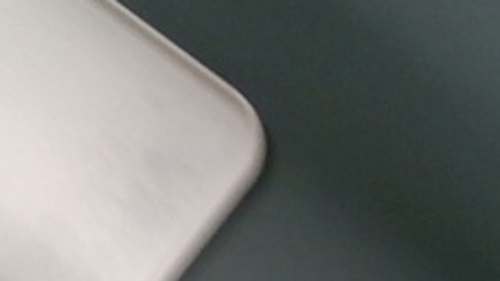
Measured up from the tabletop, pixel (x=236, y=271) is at 0 cm.
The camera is 49 cm above the tabletop.
